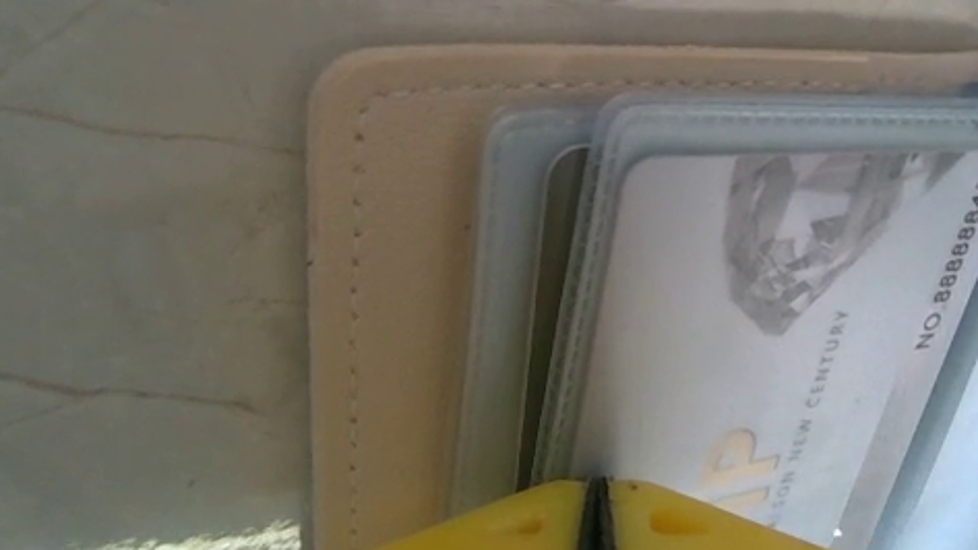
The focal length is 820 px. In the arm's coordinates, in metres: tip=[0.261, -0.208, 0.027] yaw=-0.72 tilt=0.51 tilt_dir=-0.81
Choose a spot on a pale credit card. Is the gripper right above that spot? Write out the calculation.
Pale credit card: pixel (782, 290)
Going straight down, the gripper lands at: (551, 459)
Offset right in the image ≈ 0.025 m
Offset up in the image ≈ 0.023 m
Image right, in the arm's axes = (cos(yaw), sin(yaw)) = (cos(-0.72), sin(-0.72)) = (0.752, -0.659)
Image up, in the arm's axes = (-sin(yaw), cos(yaw)) = (0.659, 0.752)
Move = offset right × image right + offset up × image up = 0.025 × (0.752, -0.659) + 0.023 × (0.659, 0.752) = (0.034, 0.001) m
New position = tip + move = (0.261, -0.208) + (0.034, 0.001) = (0.295, -0.207) m
Distance to move = √(0.034² + 0.001²) = 0.034 m
Lined up (within 0.02 m)? 0.034 ≥ 0.02, so no
